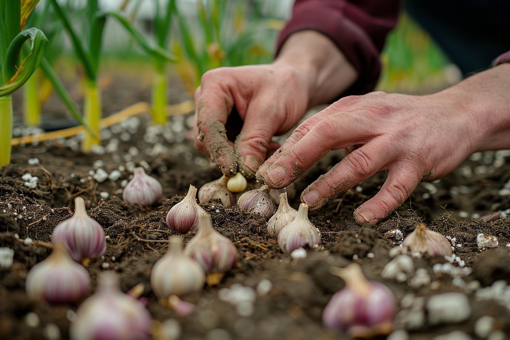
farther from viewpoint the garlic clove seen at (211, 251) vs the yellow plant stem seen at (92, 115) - the yellow plant stem
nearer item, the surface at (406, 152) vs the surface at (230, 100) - the surface at (406, 152)
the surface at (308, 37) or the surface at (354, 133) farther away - the surface at (308, 37)
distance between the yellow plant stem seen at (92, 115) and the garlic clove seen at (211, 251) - 42.6 cm
